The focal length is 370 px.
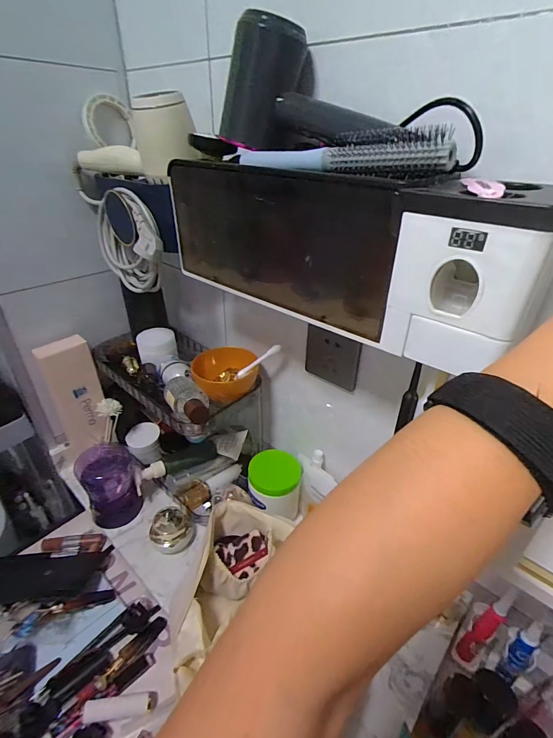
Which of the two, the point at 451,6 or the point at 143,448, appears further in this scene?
the point at 143,448

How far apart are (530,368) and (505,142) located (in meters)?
0.250

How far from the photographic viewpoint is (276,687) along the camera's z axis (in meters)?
0.129

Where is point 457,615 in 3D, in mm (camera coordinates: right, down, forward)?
(261, 356, 532)

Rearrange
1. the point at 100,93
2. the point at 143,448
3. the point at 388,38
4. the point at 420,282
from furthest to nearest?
the point at 143,448
the point at 100,93
the point at 388,38
the point at 420,282

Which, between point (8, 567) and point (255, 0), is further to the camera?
point (8, 567)

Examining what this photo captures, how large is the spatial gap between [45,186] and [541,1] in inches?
28.26

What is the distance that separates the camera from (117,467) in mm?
630

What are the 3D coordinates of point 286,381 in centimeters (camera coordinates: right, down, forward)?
(1.6, 2.0, 61.1)

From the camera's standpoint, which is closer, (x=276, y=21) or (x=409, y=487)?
(x=409, y=487)

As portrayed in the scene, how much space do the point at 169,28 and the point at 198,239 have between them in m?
0.306

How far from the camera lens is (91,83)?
56.6 cm

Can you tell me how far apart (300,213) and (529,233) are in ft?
0.865

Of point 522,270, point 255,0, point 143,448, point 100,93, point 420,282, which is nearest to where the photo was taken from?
point 522,270

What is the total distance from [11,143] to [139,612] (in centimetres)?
76.3

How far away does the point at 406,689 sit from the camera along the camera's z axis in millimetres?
488

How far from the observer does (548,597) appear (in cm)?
30.5

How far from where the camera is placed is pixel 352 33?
0.350 metres

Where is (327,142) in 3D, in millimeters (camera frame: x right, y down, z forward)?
(52, -229, 372)

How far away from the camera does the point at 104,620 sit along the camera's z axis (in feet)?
1.813

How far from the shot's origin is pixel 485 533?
0.141m

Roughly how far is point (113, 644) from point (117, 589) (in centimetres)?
7.9

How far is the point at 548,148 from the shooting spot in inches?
11.40
